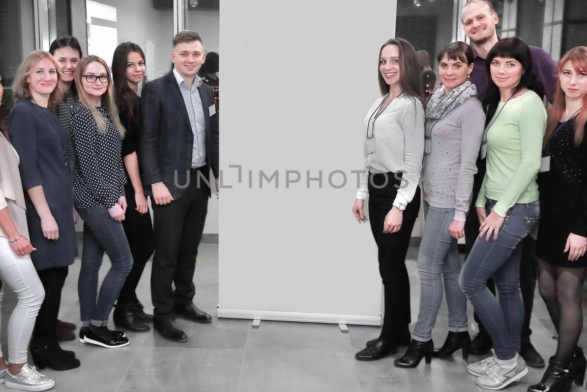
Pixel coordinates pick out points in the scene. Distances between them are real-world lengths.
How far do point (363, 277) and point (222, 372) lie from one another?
38.4 inches

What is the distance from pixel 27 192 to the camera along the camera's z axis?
8.35ft

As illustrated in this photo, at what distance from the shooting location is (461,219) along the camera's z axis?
2545 millimetres

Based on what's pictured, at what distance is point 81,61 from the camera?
2759mm

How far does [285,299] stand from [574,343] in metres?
1.52

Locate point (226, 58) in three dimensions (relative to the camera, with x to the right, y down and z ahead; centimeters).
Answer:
(-37, -76, 315)

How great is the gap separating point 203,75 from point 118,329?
2846 mm

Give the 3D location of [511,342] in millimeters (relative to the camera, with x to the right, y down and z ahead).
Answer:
(1003, 672, 2668)

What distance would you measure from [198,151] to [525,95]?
1.70 m

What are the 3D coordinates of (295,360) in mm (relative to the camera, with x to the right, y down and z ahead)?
(11, 829, 2922)

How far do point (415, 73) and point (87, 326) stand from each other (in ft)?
7.01

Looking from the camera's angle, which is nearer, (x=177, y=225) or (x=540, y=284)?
(x=540, y=284)

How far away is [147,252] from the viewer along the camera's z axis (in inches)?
126

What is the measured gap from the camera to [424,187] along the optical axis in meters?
2.71

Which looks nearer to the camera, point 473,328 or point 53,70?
point 53,70

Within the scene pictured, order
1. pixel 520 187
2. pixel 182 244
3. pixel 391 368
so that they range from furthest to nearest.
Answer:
pixel 182 244
pixel 391 368
pixel 520 187

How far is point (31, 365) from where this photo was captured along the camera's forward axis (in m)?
2.64

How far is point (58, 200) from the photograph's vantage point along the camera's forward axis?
8.54 ft

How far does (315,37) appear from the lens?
10.1 feet

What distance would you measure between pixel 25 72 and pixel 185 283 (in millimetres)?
1527

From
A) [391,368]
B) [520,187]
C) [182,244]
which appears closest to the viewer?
[520,187]

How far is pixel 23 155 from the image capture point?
2.47 meters

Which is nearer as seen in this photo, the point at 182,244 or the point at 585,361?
the point at 585,361
